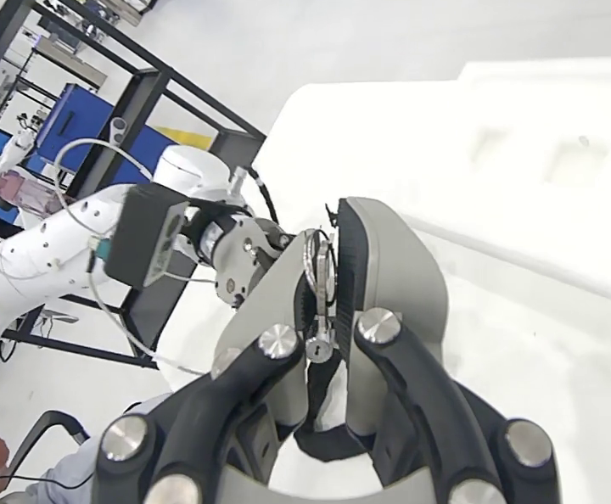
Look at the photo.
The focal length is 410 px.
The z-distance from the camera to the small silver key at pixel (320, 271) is 10.9 cm.
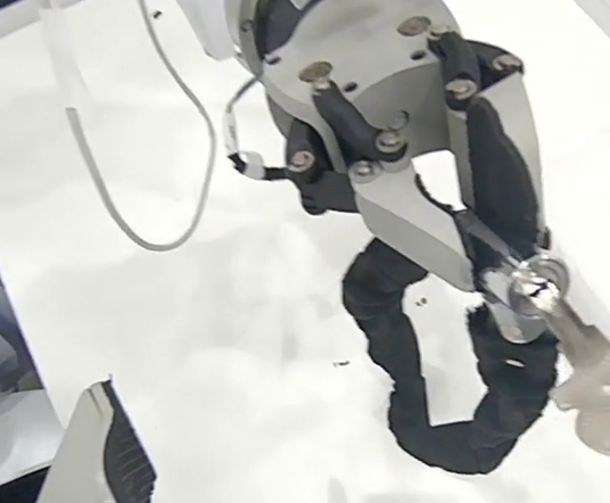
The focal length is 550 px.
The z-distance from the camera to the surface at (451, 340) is 41.4 cm.
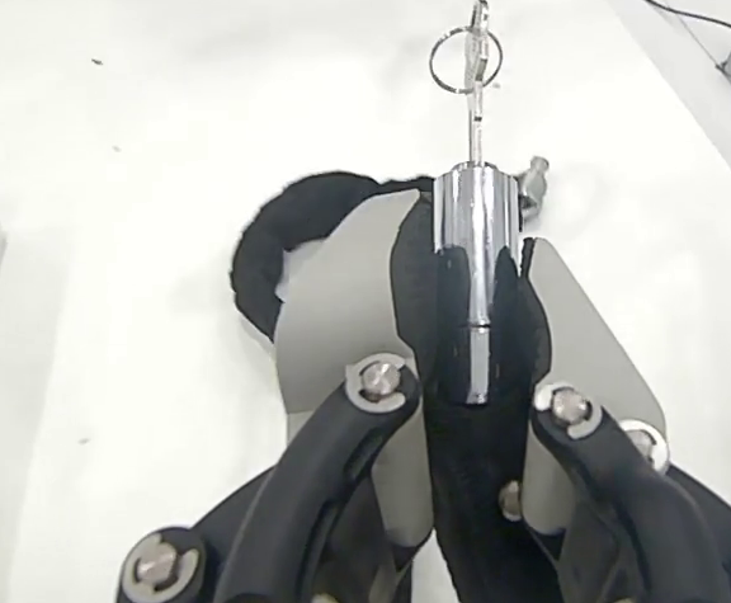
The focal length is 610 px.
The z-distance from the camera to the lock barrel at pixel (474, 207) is 12.4 cm.
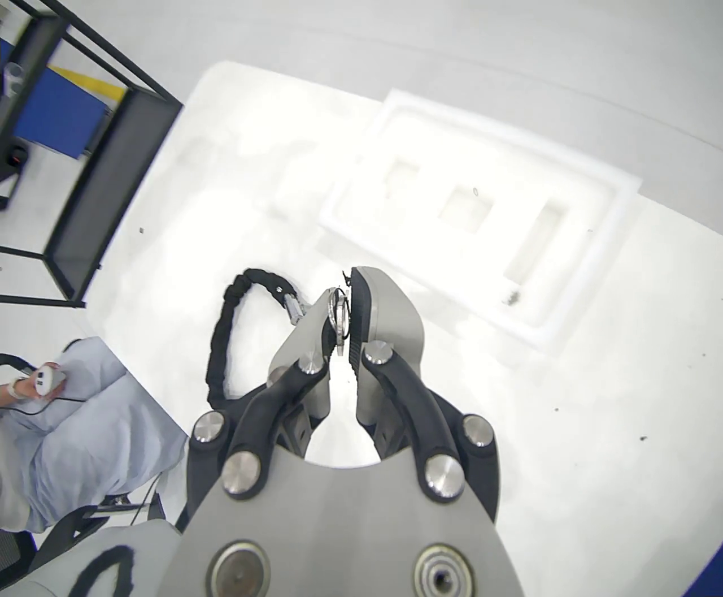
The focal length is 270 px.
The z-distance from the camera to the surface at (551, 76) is 85.0 cm.
